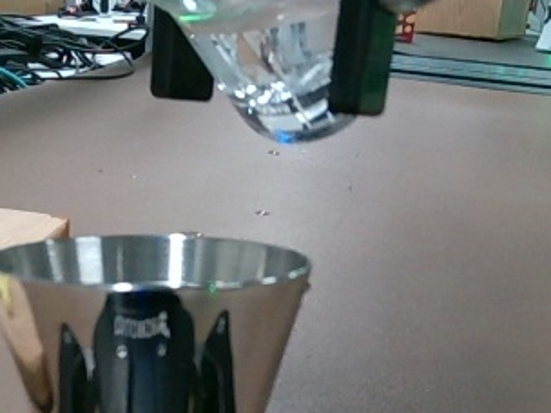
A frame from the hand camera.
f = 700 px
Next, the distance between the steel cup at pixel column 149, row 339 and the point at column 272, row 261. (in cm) 2.7
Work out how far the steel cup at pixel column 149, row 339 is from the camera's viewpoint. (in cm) 8.1
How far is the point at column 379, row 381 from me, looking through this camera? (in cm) 29.8
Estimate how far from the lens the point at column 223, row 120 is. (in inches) 32.3
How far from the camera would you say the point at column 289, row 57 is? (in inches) 8.1
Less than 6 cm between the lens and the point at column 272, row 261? Nope
